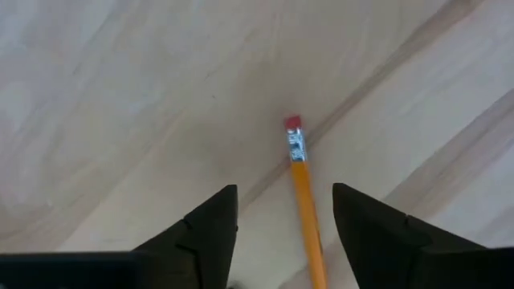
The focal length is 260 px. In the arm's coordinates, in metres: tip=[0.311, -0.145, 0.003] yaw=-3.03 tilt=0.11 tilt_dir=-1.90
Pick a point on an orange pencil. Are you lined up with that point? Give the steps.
Orange pencil: pixel (303, 189)
Going straight down, the gripper lands at: (279, 182)
Offset right in the image ≈ 0.011 m
Offset up in the image ≈ -0.002 m
Image right, in the arm's axes = (cos(yaw), sin(yaw)) = (cos(-3.03), sin(-3.03)) = (-0.994, -0.111)
Image up, in the arm's axes = (-sin(yaw), cos(yaw)) = (0.111, -0.994)
Move = offset right · image right + offset up · image up = 0.011 · (-0.994, -0.111) + (-0.002) · (0.111, -0.994) = (-0.011, 0.001) m
Target = tip + move = (0.311, -0.145) + (-0.011, 0.001) = (0.300, -0.144) m
Length of the move = √((-0.011)² + 0.001²) = 0.011 m
Lined up (within 0.02 m)? 0.011 < 0.02, so yes
